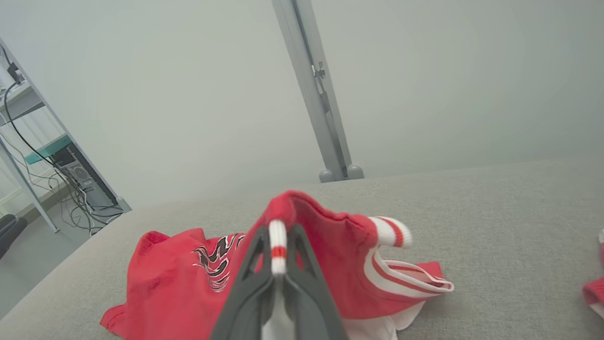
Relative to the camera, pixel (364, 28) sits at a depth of 0.61 metres.
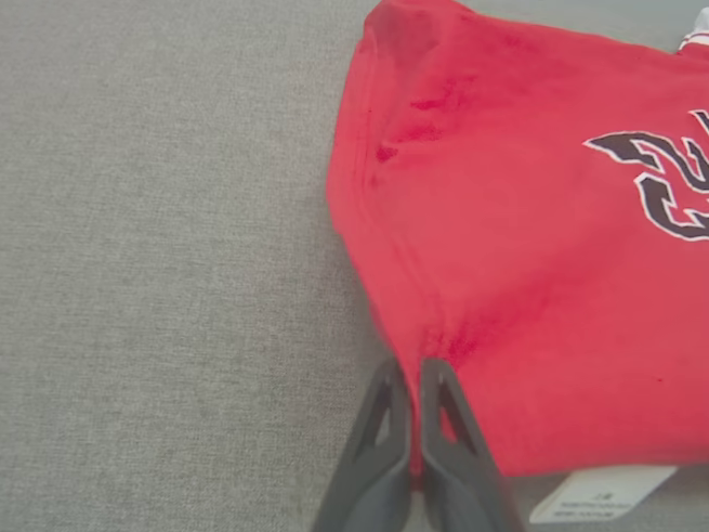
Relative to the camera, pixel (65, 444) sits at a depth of 0.19 metres.
